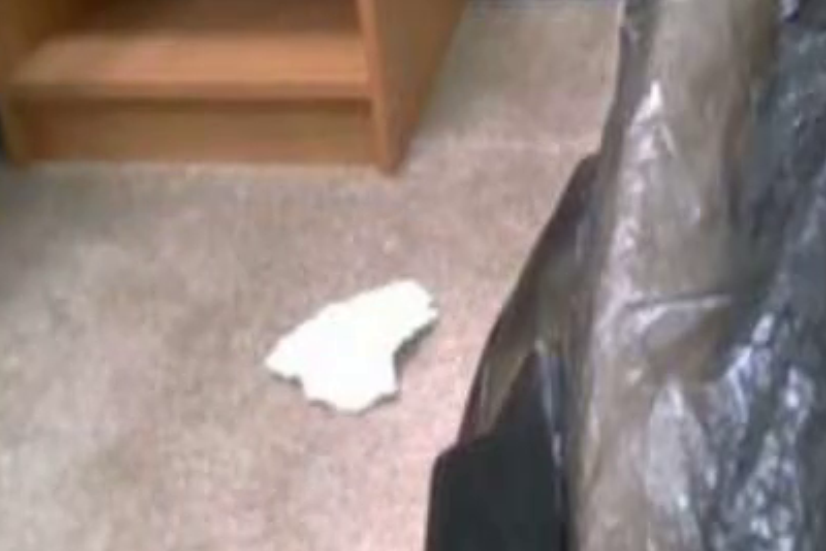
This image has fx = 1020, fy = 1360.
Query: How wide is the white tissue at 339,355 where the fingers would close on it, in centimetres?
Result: 7.9 cm
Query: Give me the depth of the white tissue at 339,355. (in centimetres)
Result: 75.0 cm
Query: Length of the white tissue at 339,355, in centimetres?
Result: 11.4 cm
